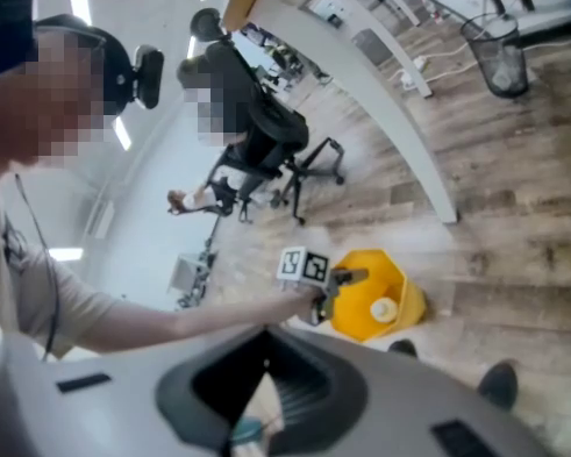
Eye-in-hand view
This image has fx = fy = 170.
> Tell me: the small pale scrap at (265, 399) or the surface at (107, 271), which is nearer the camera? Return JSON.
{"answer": "small pale scrap at (265, 399)"}
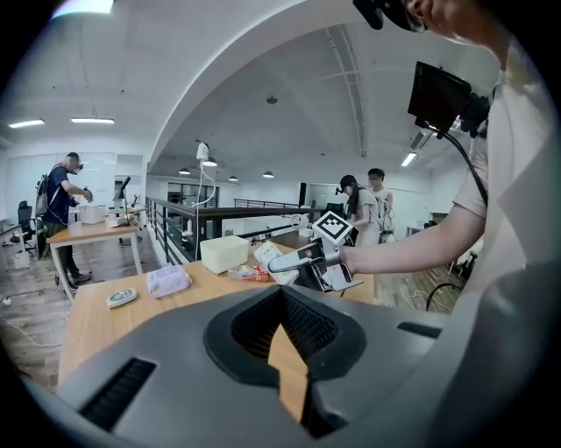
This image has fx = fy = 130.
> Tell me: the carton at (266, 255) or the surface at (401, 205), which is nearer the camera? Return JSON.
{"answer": "carton at (266, 255)"}
